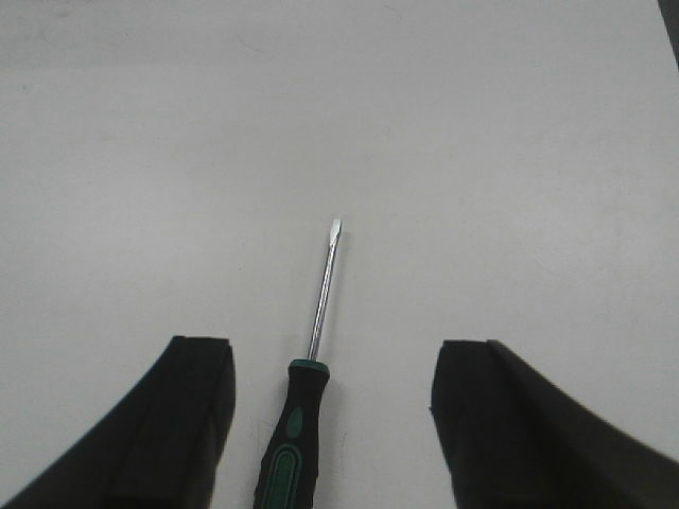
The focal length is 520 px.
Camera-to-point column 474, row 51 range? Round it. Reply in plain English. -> From the lens, point column 474, row 51 is about 43 cm away.
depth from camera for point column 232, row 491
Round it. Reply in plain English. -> Point column 232, row 491 has a depth from the camera of 30 cm.
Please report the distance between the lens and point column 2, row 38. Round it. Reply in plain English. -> The distance between the lens and point column 2, row 38 is 49 cm.
